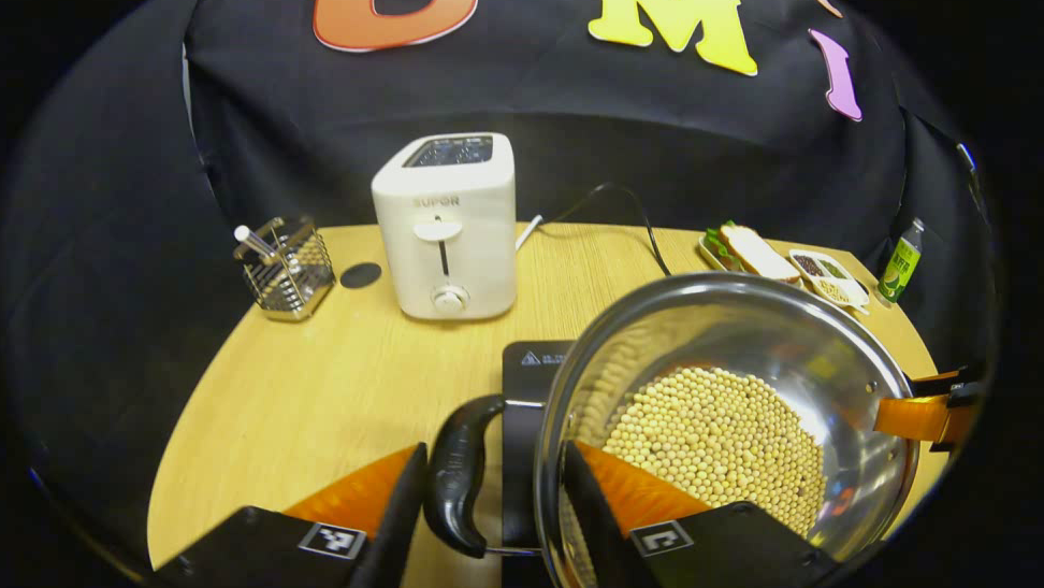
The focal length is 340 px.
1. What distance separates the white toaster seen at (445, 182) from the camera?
About 23.2 cm.
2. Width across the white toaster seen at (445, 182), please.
I'd say 10.7 cm.
